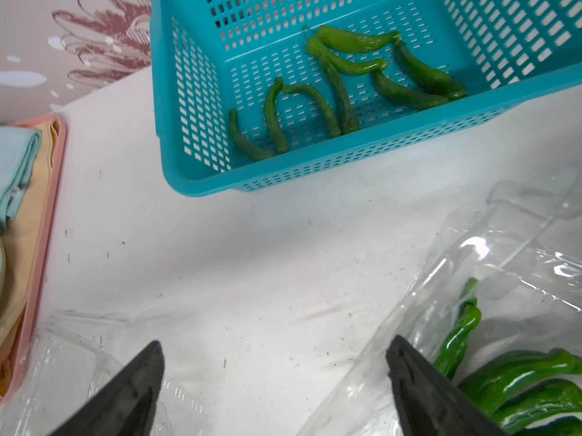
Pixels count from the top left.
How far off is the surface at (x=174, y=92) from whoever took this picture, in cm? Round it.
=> 22 cm
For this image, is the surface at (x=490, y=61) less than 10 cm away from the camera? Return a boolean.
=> false
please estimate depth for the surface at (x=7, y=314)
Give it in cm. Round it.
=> 29 cm
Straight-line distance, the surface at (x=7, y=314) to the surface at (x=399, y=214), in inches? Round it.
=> 19 in
